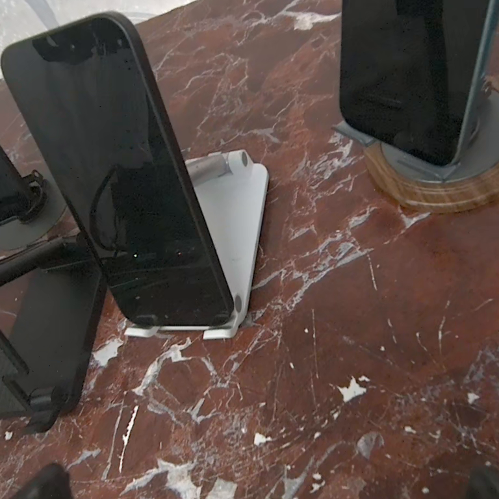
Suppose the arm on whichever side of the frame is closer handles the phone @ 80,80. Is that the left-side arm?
yes
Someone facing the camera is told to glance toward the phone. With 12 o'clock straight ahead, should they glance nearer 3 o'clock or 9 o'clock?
3 o'clock
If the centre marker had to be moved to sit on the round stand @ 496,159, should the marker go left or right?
right
